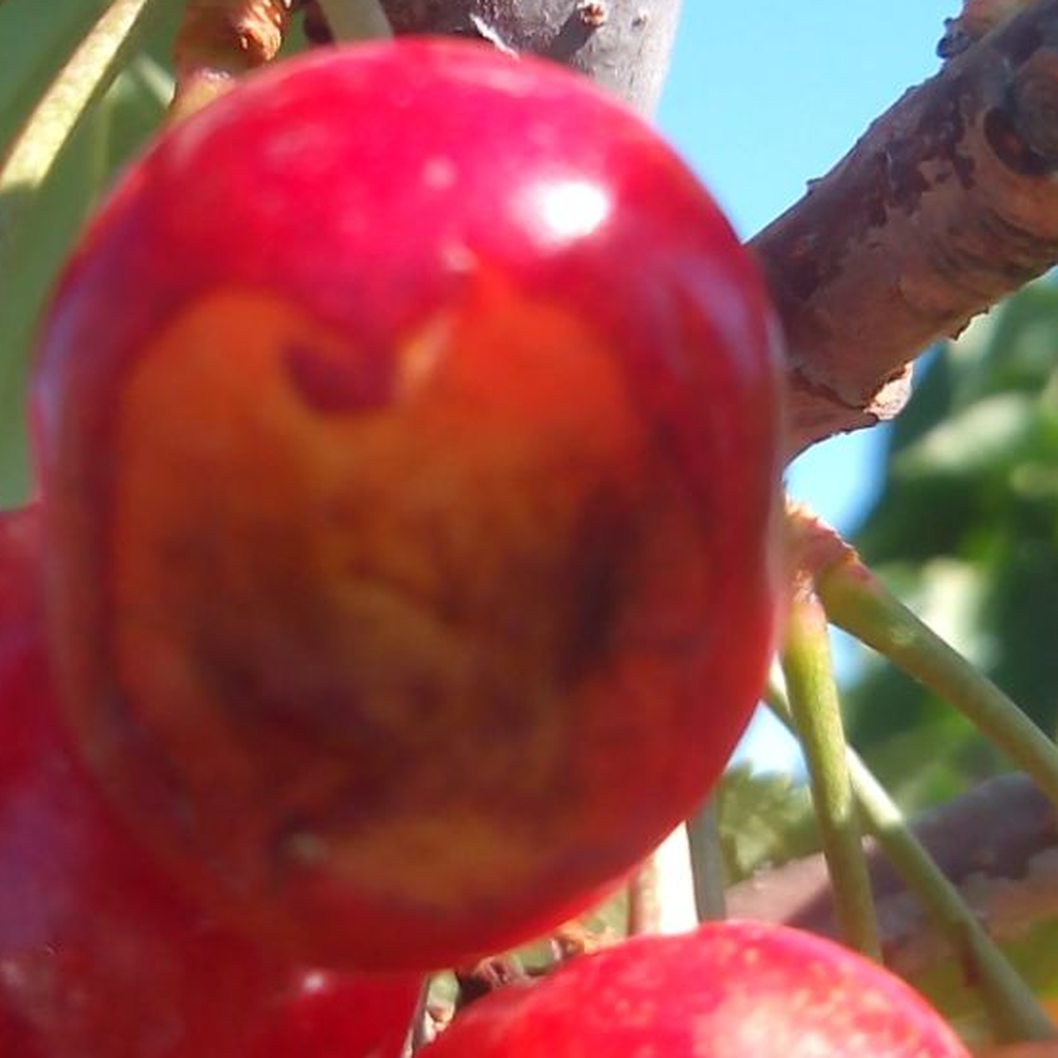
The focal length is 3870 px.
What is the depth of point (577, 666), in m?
0.100
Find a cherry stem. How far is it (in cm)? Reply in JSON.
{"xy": [23, 184], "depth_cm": 13.4}
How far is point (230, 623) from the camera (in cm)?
9.9
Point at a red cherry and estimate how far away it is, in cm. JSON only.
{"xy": [409, 501], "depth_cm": 9.8}
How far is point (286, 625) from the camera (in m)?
0.098
